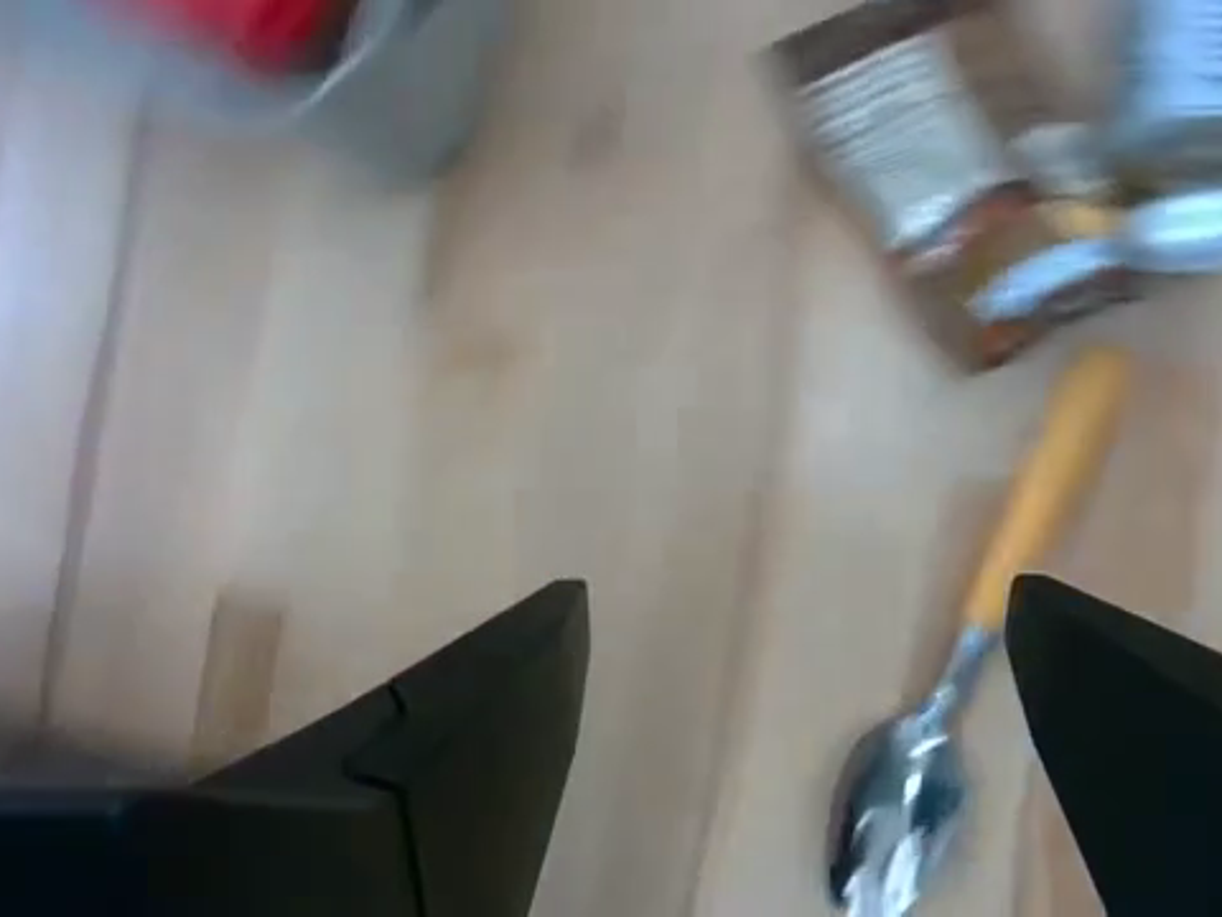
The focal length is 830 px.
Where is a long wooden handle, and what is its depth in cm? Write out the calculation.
Position in the image: (1088, 398)
Edges: (990, 628), (1112, 350)
Size in the image = √((1112 - 990)² + (628 - 350)²) = 304 px
Physical size ≈ 9.4 cm
Depth = focal length · physical size / size in the image = 830 · 9.4 / 304 = 25.7 cm
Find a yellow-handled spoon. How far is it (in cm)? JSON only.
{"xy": [902, 788], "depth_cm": 24.4}
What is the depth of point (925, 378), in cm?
26.1
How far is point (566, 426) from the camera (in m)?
0.260
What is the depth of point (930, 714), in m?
0.258
